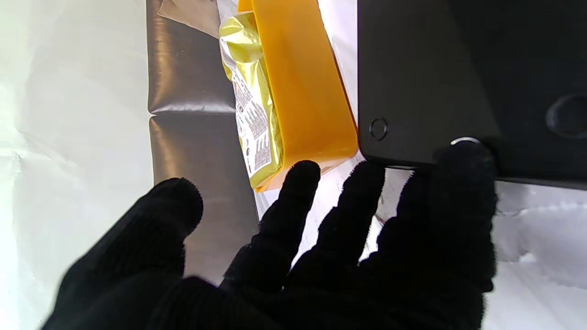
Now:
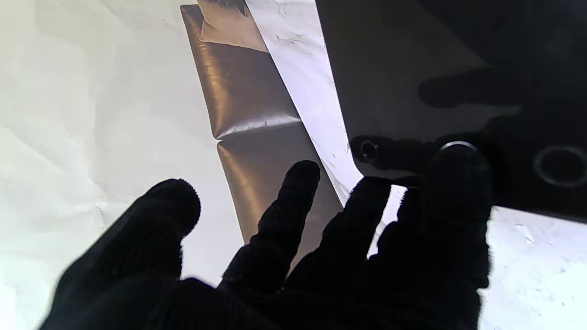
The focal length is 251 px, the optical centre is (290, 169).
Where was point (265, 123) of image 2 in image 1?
[203, 107]
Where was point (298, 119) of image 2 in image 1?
[234, 110]
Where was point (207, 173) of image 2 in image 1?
[135, 142]
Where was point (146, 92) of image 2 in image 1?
[89, 53]
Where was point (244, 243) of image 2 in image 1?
hidden
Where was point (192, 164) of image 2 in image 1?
[121, 132]
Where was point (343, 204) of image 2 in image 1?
[253, 193]
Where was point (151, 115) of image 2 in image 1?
[90, 78]
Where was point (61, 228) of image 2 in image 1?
out of view
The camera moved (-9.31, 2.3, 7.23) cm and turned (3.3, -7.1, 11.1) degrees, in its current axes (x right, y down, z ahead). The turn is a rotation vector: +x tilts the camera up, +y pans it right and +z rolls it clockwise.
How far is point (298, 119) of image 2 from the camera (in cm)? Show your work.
Match in image 1: (234, 110)
Lens distortion: small
Corrected for the turn = (234, 110) rotated by (-3.3, 7.1, -11.1) degrees = (258, 135)
Shift in x = 258 − 298 = -40 px
Pixels from centre = 258 − 290 = -32 px
Depth = (focal length × move right − pixels from centre × move ahead) / shift = (251 × (-9.31) − (-32) × 7.23) / (-40) = (-2336.81 − (-231.36)) / (-40) = -2105.45 / (-40) = 52.6 cm
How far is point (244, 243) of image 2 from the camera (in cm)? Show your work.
Match in image 1: hidden, so can't triangulate
Estimated depth ≈ 40.0 cm
